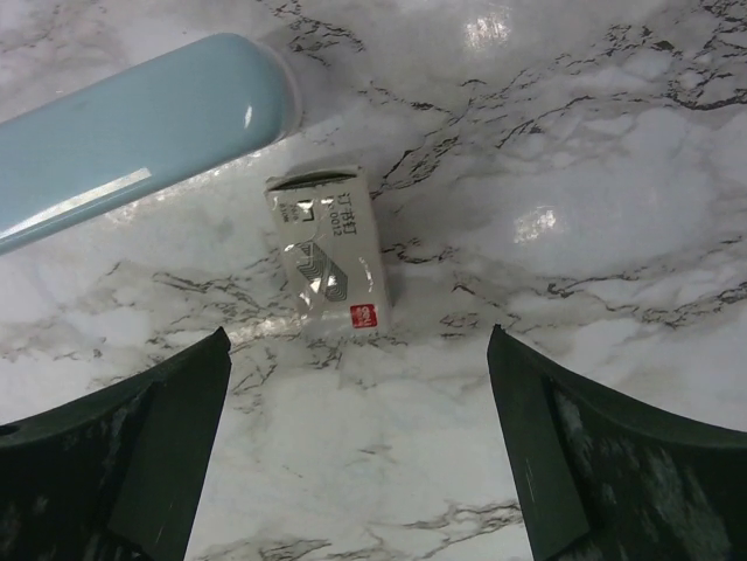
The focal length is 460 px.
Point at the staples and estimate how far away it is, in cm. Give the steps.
Location: (329, 251)
Endpoints: (312, 171), (346, 332)
Apparent size = sqrt((346 - 312)^2 + (332 - 171)^2) = 165 px
Real size: about 5.5 cm
Distance from the camera = focal length * real size / apparent size = 460 * 5.5 / 165 = 15.3 cm
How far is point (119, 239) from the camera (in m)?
0.168
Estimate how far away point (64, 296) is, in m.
0.180
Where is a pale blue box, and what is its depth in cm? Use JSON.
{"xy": [128, 140], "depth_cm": 11.0}
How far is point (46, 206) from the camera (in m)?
0.115
